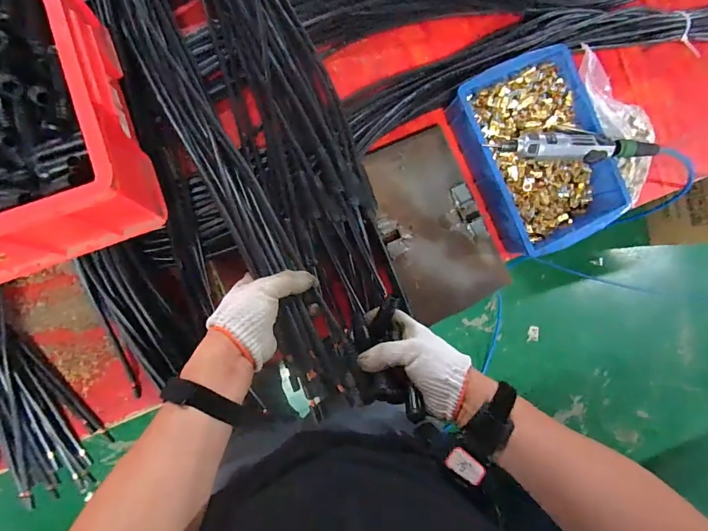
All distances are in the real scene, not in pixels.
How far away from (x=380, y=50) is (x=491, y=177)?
27.8 centimetres

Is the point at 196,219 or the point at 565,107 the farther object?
the point at 565,107

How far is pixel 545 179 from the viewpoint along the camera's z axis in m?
0.67

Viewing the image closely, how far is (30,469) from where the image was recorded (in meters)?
0.57

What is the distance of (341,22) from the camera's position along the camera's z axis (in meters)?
0.65

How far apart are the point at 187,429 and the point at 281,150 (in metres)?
0.40

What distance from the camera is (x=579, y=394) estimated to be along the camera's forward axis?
1657 mm

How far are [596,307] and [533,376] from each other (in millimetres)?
395

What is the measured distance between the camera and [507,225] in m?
0.67

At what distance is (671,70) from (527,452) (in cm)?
77.9

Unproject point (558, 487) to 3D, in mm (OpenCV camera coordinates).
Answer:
(203, 220, 403)

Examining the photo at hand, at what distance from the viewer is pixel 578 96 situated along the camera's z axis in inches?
26.04

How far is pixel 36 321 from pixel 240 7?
53.8 centimetres

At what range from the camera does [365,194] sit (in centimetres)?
62.8

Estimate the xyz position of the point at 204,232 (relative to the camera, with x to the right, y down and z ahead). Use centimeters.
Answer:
(-22.0, -4.9, 59.6)

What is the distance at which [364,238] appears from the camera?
616 mm

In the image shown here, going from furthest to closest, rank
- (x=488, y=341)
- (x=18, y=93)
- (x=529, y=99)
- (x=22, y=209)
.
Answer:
1. (x=488, y=341)
2. (x=529, y=99)
3. (x=18, y=93)
4. (x=22, y=209)

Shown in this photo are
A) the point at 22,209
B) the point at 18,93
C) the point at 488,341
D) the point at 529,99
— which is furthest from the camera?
the point at 488,341

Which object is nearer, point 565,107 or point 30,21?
point 30,21

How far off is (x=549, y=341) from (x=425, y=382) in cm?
139.7

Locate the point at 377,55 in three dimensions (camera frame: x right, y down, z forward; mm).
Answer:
(39, -345, 666)

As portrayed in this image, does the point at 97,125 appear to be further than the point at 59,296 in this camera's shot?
No

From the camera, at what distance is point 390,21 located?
66.4cm
